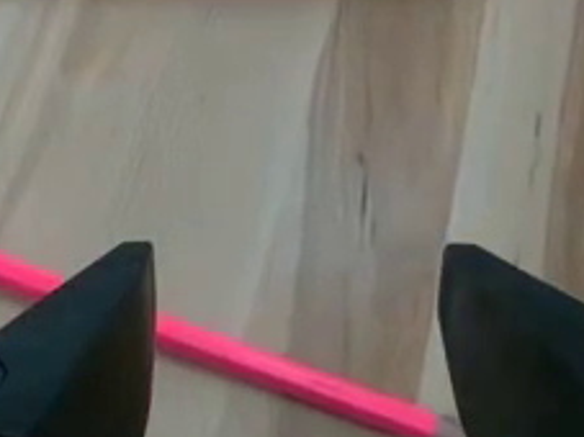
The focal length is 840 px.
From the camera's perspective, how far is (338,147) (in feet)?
0.74

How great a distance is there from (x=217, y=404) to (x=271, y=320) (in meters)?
0.02

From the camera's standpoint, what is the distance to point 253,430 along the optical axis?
7.80 inches

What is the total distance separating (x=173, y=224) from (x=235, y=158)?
0.082 feet

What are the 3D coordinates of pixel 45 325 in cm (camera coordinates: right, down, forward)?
(-2.4, 1.0, 8.0)

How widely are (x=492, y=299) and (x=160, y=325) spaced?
12.2cm

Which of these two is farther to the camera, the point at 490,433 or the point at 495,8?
the point at 495,8

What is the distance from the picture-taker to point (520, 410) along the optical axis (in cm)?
8.7

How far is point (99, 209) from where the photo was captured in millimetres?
213

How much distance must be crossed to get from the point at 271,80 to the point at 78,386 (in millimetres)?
171

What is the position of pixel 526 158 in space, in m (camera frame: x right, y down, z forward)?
(0.064, -0.017, 0.232)

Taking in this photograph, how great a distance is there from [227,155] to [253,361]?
0.06 meters

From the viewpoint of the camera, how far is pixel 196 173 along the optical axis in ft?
0.72

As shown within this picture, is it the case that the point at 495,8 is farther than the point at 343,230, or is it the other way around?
the point at 495,8

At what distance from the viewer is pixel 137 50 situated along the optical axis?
231 millimetres

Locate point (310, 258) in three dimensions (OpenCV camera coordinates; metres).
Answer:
(0.004, 0.010, 0.214)

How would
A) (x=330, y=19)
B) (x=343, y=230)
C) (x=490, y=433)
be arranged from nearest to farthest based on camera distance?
(x=490, y=433) → (x=343, y=230) → (x=330, y=19)

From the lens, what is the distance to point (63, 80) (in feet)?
0.74

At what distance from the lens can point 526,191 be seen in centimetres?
22.9

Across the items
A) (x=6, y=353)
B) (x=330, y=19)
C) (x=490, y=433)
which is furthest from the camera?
(x=330, y=19)

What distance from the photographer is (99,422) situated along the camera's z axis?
3.04 inches

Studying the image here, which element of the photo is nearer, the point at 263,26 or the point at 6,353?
the point at 6,353
